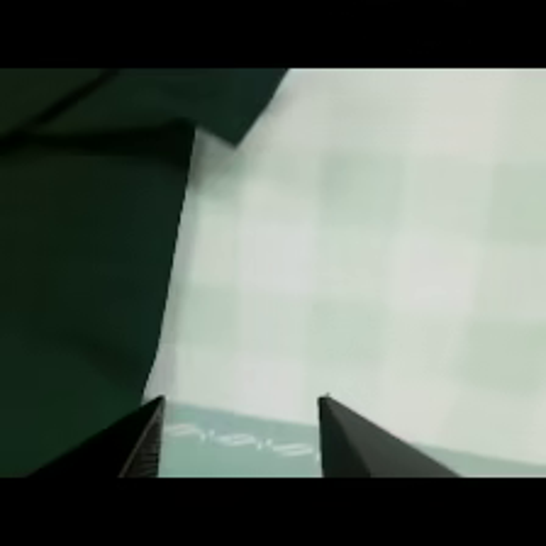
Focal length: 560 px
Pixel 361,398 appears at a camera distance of 0.32 metres.
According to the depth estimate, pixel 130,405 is 0.35 metres from the camera.
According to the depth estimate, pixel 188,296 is 0.32 metres from the camera.
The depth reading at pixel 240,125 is 0.27 metres.
